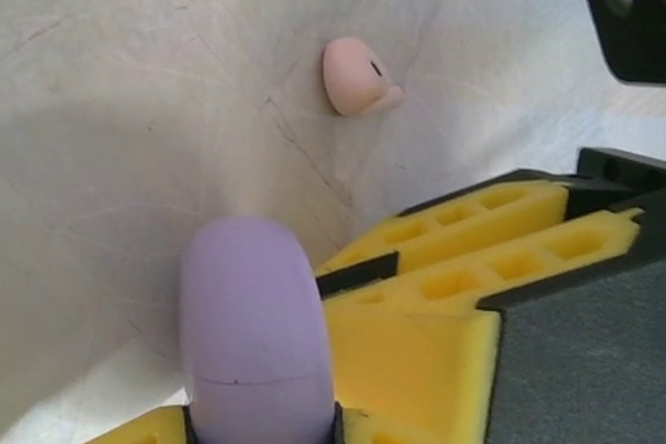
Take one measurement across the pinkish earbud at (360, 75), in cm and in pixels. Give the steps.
True size ≈ 1.3 cm
Endpoints: (330, 99), (380, 61)
Size in the image = √((380 − 330)² + (99 − 61)²) = 63 px
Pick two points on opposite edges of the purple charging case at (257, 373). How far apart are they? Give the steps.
True size ≈ 1.9 cm
Endpoints: (186, 383), (331, 364)
Size in the image = √((331 − 186)² + (383 − 364)²) = 146 px
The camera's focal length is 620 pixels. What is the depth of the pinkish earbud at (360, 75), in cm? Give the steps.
Depth = focal length × true size / size in the image = 620 × 1.3 / 63 = 12.8 cm
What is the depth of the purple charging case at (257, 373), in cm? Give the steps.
Depth = focal length × true size / size in the image = 620 × 1.9 / 146 = 8.1 cm
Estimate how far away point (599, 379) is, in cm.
9.7
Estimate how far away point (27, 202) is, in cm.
9.0
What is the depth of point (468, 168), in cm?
20.8
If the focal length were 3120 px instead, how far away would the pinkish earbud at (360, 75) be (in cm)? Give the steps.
Depth = focal length × true size / size in the image = 3120 × 1.3 / 63 = 64.4 cm
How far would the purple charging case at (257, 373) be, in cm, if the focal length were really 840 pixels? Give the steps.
Depth = focal length × true size / size in the image = 840 × 1.9 / 146 = 10.9 cm
